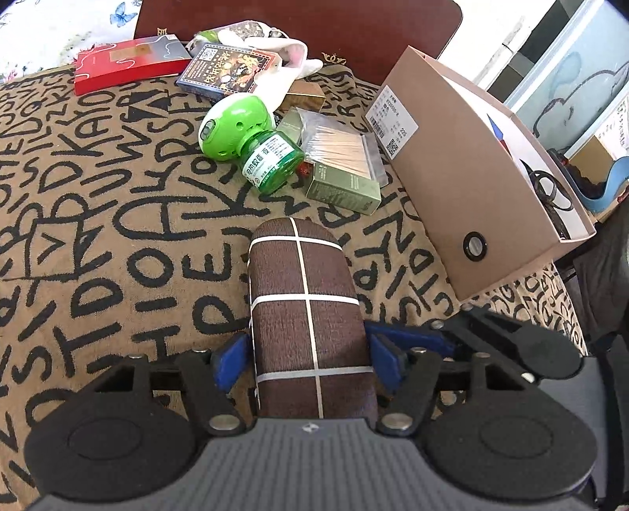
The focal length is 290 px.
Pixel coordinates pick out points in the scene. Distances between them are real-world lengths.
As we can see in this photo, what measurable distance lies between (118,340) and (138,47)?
0.34 metres

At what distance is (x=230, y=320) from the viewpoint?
6.49 inches

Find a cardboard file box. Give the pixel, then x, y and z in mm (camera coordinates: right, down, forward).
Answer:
(464, 196), at (139, -63, 232)

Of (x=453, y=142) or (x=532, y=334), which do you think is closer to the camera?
(x=532, y=334)

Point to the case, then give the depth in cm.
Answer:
(311, 315), 14.0 cm

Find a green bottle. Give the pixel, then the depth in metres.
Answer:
(271, 157), 0.193 metres

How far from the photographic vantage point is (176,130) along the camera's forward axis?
0.737ft

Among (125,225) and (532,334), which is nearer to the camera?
(532,334)

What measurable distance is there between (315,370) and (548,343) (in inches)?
5.12

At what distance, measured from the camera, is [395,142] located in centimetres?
29.9

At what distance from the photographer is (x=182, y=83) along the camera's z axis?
9.08 inches

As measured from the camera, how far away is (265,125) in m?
0.21

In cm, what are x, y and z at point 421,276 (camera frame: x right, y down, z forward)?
(9.7, 0.9, 24.1)

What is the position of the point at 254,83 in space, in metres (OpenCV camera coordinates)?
(-0.053, -0.174, 0.236)

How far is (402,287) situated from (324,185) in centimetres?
10.3

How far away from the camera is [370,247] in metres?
0.24

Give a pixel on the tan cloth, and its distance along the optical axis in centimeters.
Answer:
(118, 235), 15.9 centimeters

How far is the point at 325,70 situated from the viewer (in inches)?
15.09

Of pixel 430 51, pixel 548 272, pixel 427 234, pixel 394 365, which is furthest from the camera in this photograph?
pixel 430 51

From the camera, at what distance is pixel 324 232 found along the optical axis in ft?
0.59

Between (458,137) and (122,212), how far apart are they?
28.1 cm

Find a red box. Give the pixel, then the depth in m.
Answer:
(126, 64), 0.213 m
